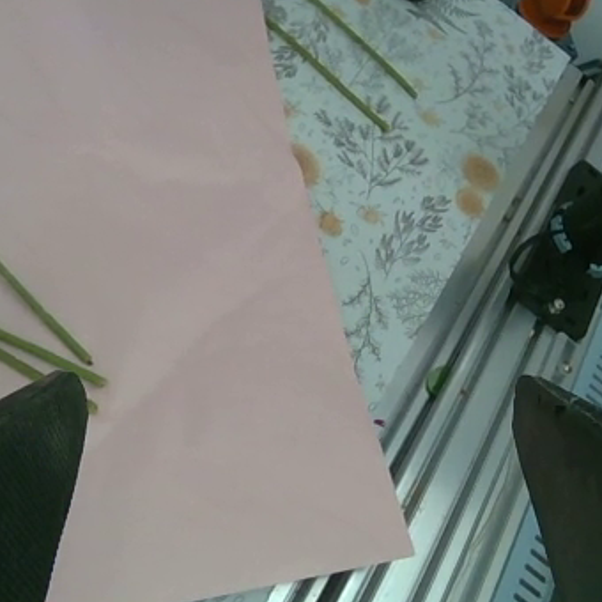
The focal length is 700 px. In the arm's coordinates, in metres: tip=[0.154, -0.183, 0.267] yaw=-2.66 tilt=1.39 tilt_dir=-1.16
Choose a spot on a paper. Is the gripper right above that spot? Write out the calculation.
Paper: pixel (55, 46)
Spot straight below the gripper: (126, 559)
Offset right in the image ≈ -0.095 m
Offset up in the image ≈ 0.342 m
Image right, in the arm's axes = (cos(yaw), sin(yaw)) = (cos(-2.66), sin(-2.66)) = (-0.886, -0.463)
Image up, in the arm's axes = (-sin(yaw), cos(yaw)) = (0.463, -0.886)
Move = offset right * image right + offset up * image up = -0.095 * (-0.886, -0.463) + 0.342 * (0.463, -0.886) = (0.243, -0.259) m
Target = tip + move = (0.154, -0.183) + (0.243, -0.259) = (0.397, -0.442) m
Distance to move = sqrt(0.243^2 + (-0.259)^2) = 0.355 m
Lined up (within 0.02 m)? 0.355 >= 0.02, so no
